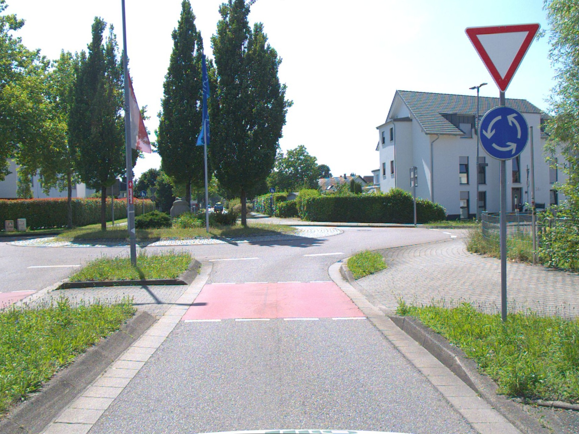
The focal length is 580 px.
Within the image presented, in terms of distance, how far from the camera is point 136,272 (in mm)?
12719

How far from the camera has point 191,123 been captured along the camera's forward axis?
3351 cm

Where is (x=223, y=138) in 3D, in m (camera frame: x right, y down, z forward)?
(-3.12, -3.49, 27.32)

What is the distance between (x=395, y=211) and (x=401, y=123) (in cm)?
1091

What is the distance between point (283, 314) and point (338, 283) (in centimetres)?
372

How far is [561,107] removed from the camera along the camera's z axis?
11.7 metres

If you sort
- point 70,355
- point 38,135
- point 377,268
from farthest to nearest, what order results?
1. point 38,135
2. point 377,268
3. point 70,355

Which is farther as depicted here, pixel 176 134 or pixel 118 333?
pixel 176 134

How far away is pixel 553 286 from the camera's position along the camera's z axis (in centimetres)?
997

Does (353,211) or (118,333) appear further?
(353,211)

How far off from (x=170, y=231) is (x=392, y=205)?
71.4ft

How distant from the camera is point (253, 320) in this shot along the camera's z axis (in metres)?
8.10

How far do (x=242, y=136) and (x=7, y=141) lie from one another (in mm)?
17029

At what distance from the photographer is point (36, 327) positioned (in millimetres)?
6324

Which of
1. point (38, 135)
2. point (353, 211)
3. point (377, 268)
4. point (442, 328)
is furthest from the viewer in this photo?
point (353, 211)

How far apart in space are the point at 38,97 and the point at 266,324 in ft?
108

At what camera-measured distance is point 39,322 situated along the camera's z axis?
6.32 m

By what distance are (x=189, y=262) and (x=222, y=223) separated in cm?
1503

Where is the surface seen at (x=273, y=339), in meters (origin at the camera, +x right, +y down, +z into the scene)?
(-0.20, 1.40, 7.06)

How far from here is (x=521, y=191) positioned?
50274mm

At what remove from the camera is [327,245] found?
21.7 metres

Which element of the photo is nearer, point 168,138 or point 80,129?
point 80,129

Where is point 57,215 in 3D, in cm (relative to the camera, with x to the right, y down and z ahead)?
(-2050, -10, 5129)
